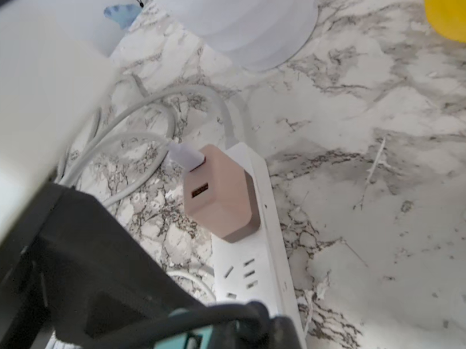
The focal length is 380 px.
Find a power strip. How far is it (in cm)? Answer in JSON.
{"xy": [252, 261], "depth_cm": 22.9}
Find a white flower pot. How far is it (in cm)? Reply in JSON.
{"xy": [245, 2], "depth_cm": 28.8}
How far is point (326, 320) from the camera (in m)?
0.21
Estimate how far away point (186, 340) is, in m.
0.10
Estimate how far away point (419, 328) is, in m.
0.18
